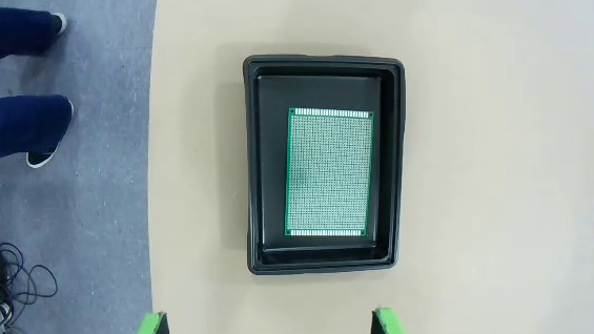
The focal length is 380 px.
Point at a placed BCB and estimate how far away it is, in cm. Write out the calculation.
Location: (330, 172)
Edges: (326, 235), (331, 109)
Apparent size = sqrt((331 - 326)^2 + (235 - 109)^2) = 126 px
True size: about 11.9 cm
Distance from the camera = focal length * true size / apparent size = 380 * 11.9 / 126 = 35.9 cm
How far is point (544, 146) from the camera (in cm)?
35.2
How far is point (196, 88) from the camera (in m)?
0.328
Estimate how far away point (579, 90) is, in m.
0.338
